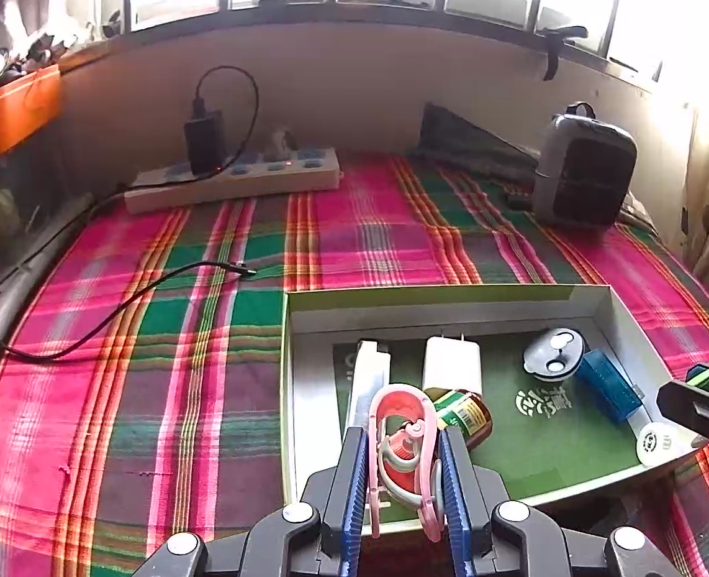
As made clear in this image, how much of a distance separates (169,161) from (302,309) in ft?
1.246

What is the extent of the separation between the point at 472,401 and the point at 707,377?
123 mm

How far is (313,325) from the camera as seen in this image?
24.4 cm

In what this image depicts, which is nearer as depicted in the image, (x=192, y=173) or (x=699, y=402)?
(x=699, y=402)

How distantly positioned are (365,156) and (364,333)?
344 millimetres

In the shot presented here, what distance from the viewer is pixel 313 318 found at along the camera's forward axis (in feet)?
0.792

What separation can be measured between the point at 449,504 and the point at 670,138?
739mm

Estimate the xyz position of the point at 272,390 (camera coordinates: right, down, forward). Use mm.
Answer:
(-49, 59, 217)

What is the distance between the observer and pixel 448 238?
13.48 inches

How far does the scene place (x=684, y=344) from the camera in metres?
0.254

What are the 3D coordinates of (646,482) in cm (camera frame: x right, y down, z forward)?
(17.2, 11.1, 15.5)

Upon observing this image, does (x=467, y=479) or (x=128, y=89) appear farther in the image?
(x=128, y=89)

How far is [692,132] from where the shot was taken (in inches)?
15.47

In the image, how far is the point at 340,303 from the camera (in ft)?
0.779

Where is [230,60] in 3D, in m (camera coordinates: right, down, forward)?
(-0.167, -0.298, 0.415)

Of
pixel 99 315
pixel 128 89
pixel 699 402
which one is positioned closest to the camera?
pixel 699 402

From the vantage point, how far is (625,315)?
0.754 feet

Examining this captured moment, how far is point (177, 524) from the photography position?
15.1 centimetres

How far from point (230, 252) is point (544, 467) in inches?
11.55

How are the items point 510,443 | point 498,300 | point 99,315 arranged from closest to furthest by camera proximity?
point 510,443 < point 498,300 < point 99,315

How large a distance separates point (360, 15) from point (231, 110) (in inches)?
8.08

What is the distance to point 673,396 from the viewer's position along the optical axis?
0.121m

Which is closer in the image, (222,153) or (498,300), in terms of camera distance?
(498,300)
